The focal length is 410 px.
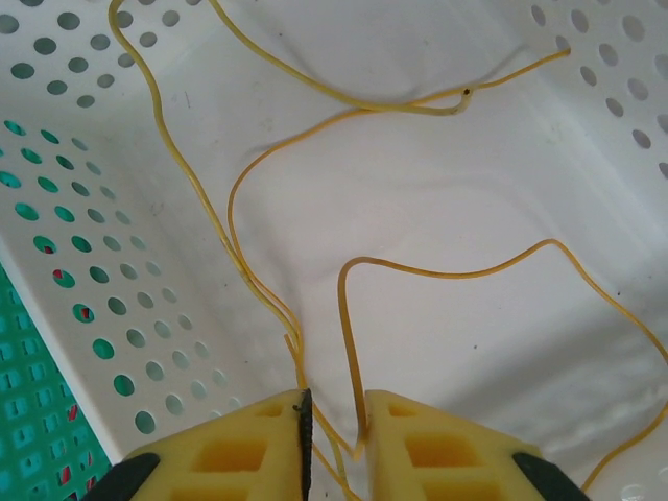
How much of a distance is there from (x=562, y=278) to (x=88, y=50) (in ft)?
0.737

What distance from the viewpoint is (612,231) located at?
0.165 meters

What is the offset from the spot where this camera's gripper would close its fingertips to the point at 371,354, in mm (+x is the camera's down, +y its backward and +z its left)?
(10, -94, -16)

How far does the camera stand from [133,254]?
0.187 meters

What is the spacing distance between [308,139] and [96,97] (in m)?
0.107

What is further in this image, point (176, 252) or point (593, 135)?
point (176, 252)

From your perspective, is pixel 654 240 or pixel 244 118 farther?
pixel 244 118

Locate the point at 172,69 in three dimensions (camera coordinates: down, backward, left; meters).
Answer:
(-0.093, -0.204, 0.081)

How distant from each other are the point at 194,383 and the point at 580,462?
0.545 ft

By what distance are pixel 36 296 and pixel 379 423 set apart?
123 mm

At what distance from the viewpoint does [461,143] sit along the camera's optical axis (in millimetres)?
178

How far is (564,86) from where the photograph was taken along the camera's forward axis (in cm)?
16.0

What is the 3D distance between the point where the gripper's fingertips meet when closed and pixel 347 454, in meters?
0.116

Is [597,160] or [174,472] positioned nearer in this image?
[174,472]

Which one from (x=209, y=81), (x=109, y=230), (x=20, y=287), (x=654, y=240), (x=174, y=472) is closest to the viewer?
(x=174, y=472)

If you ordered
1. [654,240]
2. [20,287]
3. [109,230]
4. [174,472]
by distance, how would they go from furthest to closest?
[109,230]
[654,240]
[20,287]
[174,472]

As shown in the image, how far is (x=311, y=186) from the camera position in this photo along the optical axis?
0.632 feet

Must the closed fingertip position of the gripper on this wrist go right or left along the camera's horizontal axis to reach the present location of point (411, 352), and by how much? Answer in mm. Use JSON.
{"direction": "right", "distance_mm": 34}

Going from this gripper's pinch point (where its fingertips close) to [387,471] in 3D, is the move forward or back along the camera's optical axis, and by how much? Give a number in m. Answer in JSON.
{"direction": "back", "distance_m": 0.033}

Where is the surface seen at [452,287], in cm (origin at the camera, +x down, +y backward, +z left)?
(1.4, -17.9, -5.2)

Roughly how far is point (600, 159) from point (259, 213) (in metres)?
0.148

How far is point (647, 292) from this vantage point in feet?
0.534

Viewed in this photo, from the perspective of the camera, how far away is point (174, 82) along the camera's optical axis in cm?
20.5

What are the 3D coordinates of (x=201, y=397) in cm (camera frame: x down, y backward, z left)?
(5.9, -17.0, 5.5)

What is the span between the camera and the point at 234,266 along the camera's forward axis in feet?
0.664

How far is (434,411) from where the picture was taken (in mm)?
78

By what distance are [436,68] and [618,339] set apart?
137 mm
